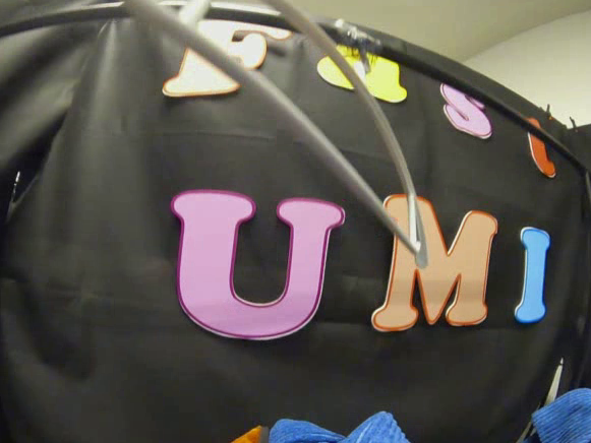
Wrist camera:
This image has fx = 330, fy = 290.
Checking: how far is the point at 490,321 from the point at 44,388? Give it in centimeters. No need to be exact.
Close to 93 centimeters.
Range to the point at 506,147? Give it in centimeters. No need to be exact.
The depth is 78 centimeters.
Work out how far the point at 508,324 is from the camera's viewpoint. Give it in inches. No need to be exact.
Somewhere near 25 inches.
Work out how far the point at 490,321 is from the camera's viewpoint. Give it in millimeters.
The depth is 616 millimeters.
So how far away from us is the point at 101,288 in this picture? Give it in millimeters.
Close to 472 millimeters.
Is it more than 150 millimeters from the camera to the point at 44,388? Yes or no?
Yes
